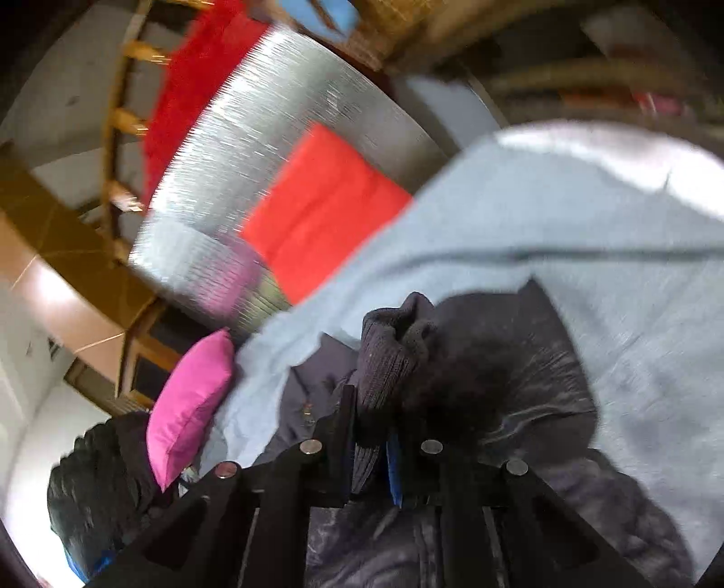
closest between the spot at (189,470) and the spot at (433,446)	the spot at (433,446)
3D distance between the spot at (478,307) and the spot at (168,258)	966 mm
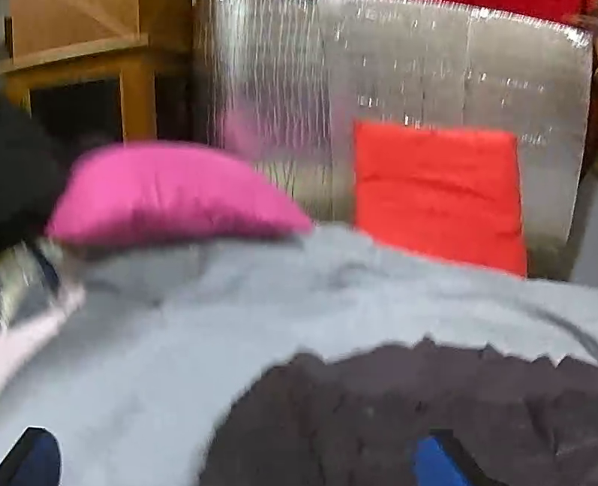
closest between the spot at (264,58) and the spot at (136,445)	the spot at (136,445)
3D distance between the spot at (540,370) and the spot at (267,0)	983 mm
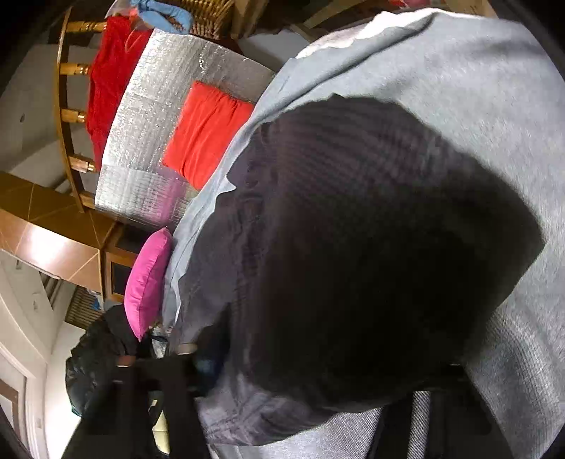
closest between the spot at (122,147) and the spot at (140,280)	the spot at (140,280)
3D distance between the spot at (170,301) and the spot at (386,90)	819 mm
